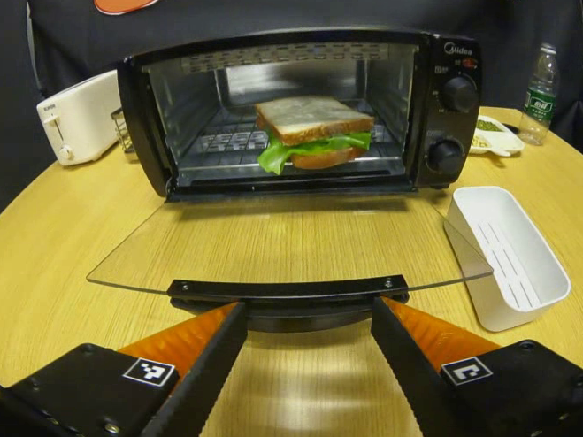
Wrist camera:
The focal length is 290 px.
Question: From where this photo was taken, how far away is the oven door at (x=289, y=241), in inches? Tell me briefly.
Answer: Somewhere near 10.4 inches.

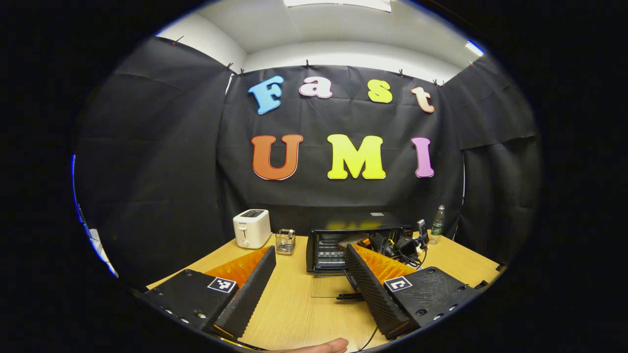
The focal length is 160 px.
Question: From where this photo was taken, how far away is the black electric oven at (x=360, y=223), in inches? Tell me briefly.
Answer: Somewhere near 18.8 inches.

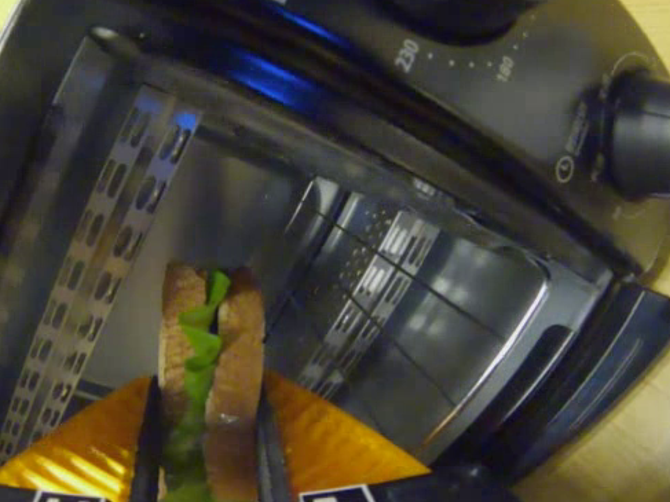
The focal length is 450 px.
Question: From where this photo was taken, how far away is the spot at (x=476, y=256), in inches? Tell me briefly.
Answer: Somewhere near 8.0 inches.

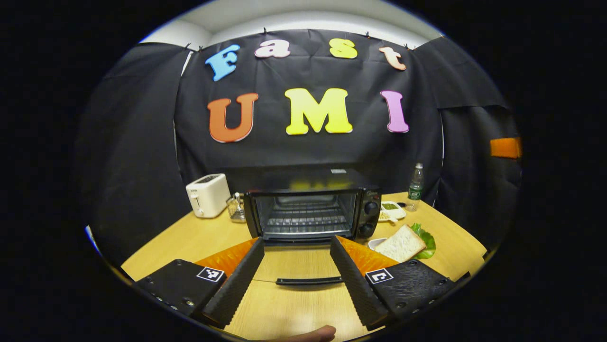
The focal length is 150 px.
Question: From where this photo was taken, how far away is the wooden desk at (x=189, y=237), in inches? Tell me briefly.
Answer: Somewhere near 14.8 inches.

